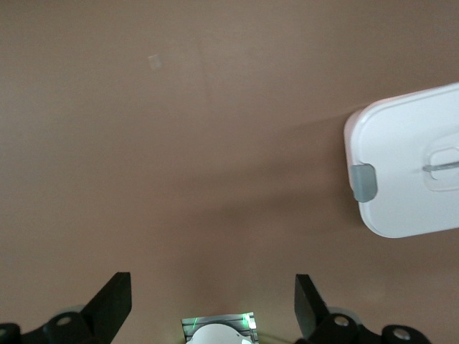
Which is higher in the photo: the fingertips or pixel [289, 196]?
pixel [289, 196]
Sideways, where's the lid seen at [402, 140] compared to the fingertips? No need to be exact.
28 cm right
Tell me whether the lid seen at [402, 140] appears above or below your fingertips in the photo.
above
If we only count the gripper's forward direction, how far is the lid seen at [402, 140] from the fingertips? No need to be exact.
29 cm
